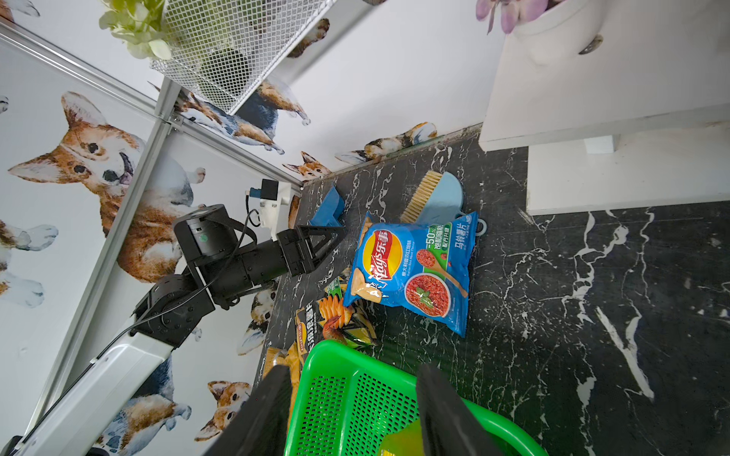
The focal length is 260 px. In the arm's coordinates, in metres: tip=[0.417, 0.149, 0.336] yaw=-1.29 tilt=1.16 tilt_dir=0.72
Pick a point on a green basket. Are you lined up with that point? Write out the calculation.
Green basket: at (356, 404)
Spot straight below the gripper: (549, 385)
Gap right in the picture ≈ -0.311 m
Gap up in the picture ≈ -0.030 m
Picture right, in the arm's axes = (cos(yaw), sin(yaw)) = (cos(-1.29), sin(-1.29)) = (0.277, -0.961)
Picture up, in the arm's axes = (-sin(yaw), cos(yaw)) = (0.961, 0.277)
Move = gap right * picture right + gap up * picture up = -0.311 * (0.277, -0.961) + (-0.030) * (0.961, 0.277) = (-0.115, 0.291) m
New position = tip + move = (0.417, 0.149) + (-0.115, 0.291) = (0.302, 0.440) m
Length of the move = sqrt((-0.115)^2 + 0.291^2) = 0.313 m
Lined up (within 0.02 m)? 0.313 >= 0.02, so no
